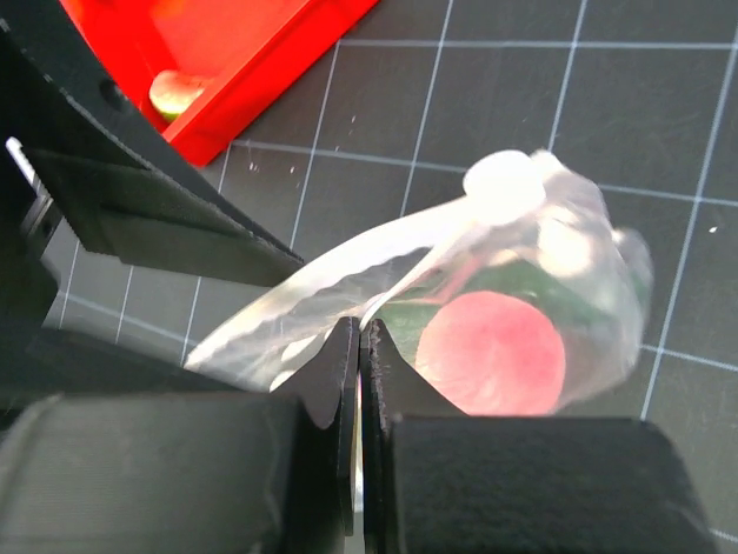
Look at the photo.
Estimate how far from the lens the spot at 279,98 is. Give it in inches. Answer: It's 18.2 in away.
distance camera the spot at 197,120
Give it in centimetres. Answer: Estimated at 41.1 cm.
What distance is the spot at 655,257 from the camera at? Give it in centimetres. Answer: Estimated at 32.4 cm.
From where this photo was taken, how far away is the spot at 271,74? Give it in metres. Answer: 0.420 m, roughly.
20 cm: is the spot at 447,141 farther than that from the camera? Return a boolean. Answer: True
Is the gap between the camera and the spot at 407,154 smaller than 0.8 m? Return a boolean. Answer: True
